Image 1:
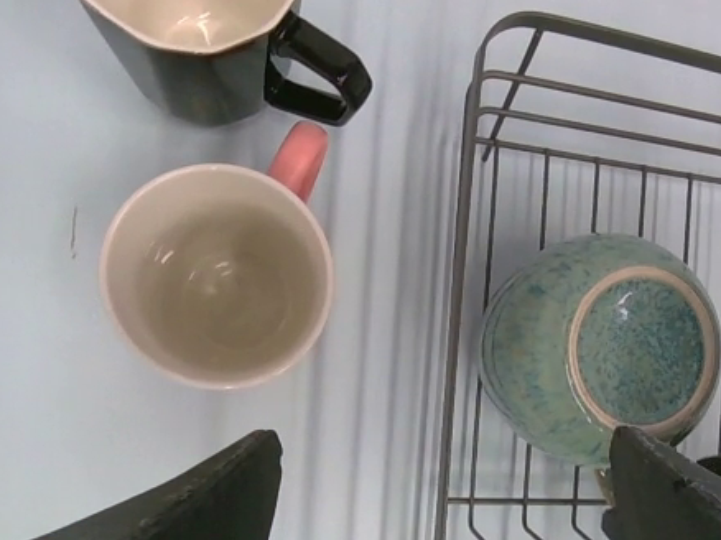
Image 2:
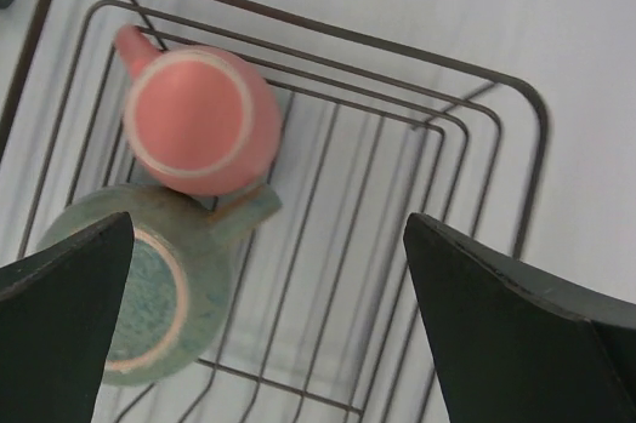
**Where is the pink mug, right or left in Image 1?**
left

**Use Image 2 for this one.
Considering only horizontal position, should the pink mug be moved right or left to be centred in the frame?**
right

